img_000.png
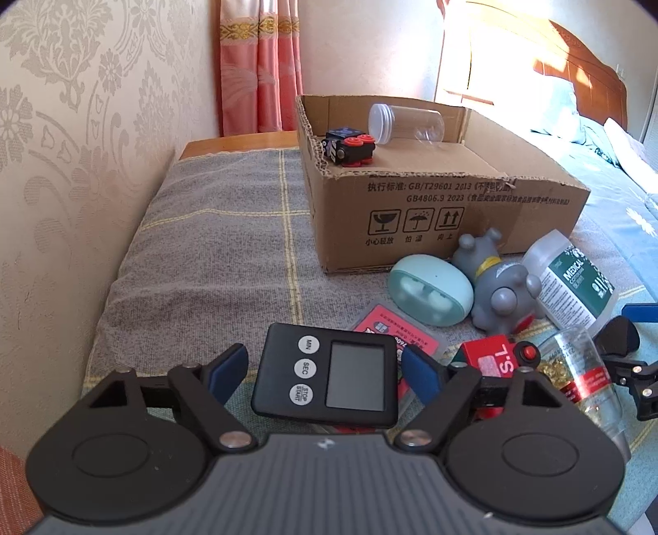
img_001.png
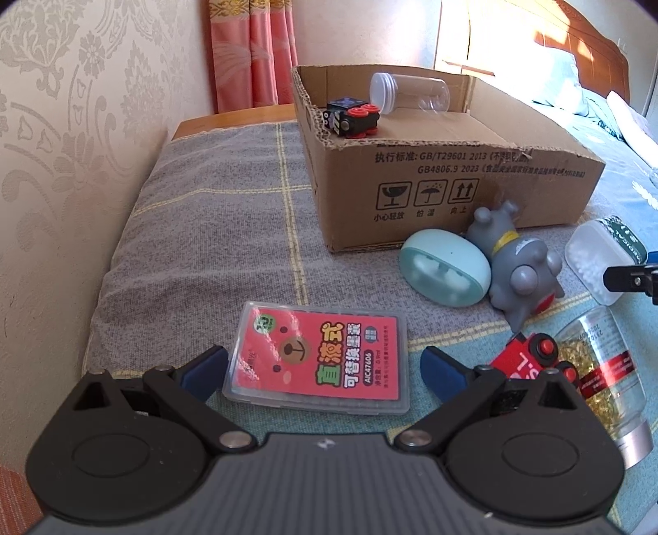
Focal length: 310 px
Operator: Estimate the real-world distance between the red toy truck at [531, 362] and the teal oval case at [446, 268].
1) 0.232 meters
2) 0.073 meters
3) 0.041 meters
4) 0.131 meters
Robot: 2) 0.073 meters
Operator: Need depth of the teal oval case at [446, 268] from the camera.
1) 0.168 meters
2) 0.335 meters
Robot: 1) 0.168 meters
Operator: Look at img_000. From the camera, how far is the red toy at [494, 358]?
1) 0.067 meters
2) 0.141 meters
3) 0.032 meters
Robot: 2) 0.141 meters
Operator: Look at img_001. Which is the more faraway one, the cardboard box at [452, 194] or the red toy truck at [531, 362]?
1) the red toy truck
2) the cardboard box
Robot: 2) the cardboard box
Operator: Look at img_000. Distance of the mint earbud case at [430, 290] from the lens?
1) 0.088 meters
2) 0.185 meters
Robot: 2) 0.185 meters
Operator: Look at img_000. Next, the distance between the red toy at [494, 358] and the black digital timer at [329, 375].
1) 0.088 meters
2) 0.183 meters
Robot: 1) 0.088 meters
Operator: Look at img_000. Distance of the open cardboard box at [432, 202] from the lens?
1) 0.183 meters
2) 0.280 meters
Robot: 1) 0.183 meters
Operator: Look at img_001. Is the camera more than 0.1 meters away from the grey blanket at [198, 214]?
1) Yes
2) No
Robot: 1) Yes
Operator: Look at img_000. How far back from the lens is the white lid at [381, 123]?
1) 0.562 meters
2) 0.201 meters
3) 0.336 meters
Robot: 3) 0.336 meters
